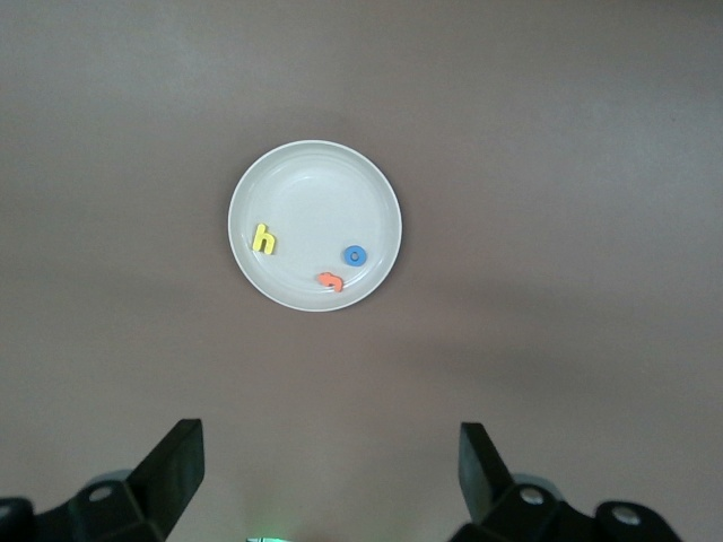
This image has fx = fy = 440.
Would the gripper have to move left or right to meet the plate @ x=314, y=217?
1: left
2: right
1
How far must I push the gripper forward so the fingertips line up with the plate?
1: 298.3 cm
2: 73.7 cm
3: 148.3 cm
4: 36.6 cm
4
